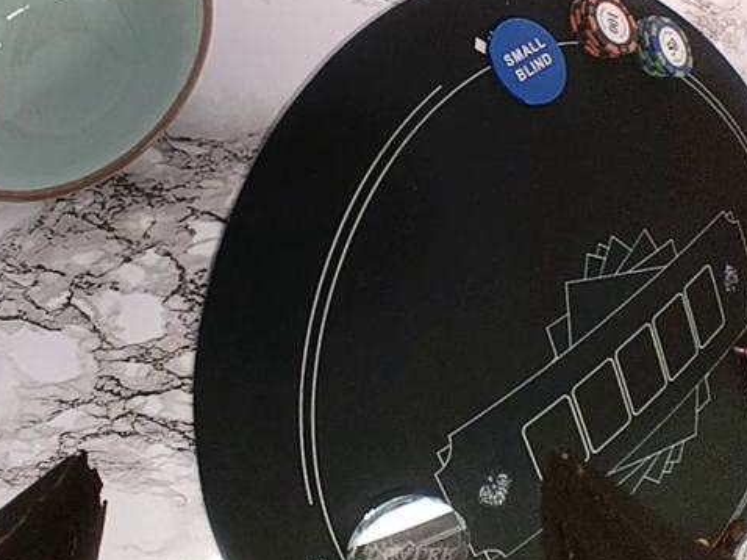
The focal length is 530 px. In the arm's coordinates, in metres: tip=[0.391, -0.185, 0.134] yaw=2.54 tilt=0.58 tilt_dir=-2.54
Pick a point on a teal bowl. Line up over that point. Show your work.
Teal bowl: pixel (49, 32)
Going straight down, the gripper lands at: (253, 376)
Offset right in the image: about -0.086 m
Offset up in the image: about 0.138 m
Image right, in the arm's axes = (cos(yaw), sin(yaw)) = (cos(2.54), sin(2.54)) = (-0.824, 0.566)
Image up, in the arm's axes = (-sin(yaw), cos(yaw)) = (-0.566, -0.824)
Move = offset right * image right + offset up * image up = -0.086 * (-0.824, 0.566) + 0.138 * (-0.566, -0.824) = (-0.007, -0.162) m
New position = tip + move = (0.391, -0.185) + (-0.007, -0.162) = (0.384, -0.347) m
Length of the move = sqrt((-0.007)^2 + (-0.162)^2) = 0.162 m
Lined up already (within 0.02 m)? 0.162 >= 0.02, so no
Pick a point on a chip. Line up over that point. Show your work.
Chip: pixel (605, 28)
Going straight down, the gripper lands at: (253, 376)
Offset right in the image: about 0.196 m
Offset up in the image: about 0.174 m
Image right, in the arm's axes = (cos(yaw), sin(yaw)) = (cos(2.54), sin(2.54)) = (-0.824, 0.566)
Image up, in the arm's axes = (-sin(yaw), cos(yaw)) = (-0.566, -0.824)
Move = offset right * image right + offset up * image up = 0.196 * (-0.824, 0.566) + 0.174 * (-0.566, -0.824) = (-0.260, -0.032) m
New position = tip + move = (0.391, -0.185) + (-0.260, -0.032) = (0.131, -0.217) m
Length of the move = sqrt((-0.260)^2 + (-0.032)^2) = 0.262 m
Lined up already (within 0.02 m)? 0.262 >= 0.02, so no
